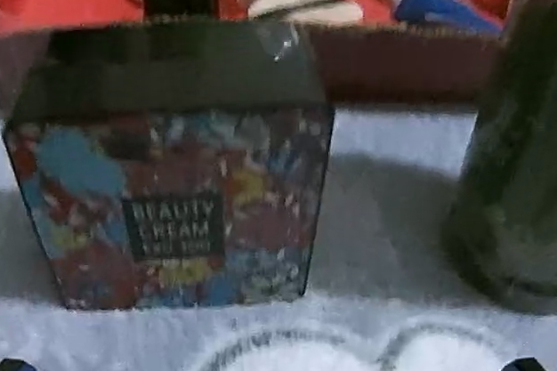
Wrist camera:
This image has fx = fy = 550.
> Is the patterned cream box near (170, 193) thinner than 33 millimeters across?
Nope.
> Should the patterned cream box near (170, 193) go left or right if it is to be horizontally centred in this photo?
Right.
